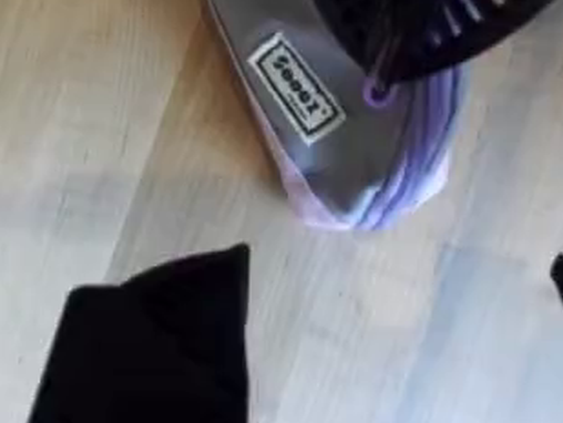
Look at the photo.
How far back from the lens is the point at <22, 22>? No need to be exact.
28cm
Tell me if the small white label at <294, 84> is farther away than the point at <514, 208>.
no
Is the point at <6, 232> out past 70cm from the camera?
no
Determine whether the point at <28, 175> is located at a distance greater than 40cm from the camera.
no
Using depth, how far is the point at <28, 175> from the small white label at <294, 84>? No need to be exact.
13cm
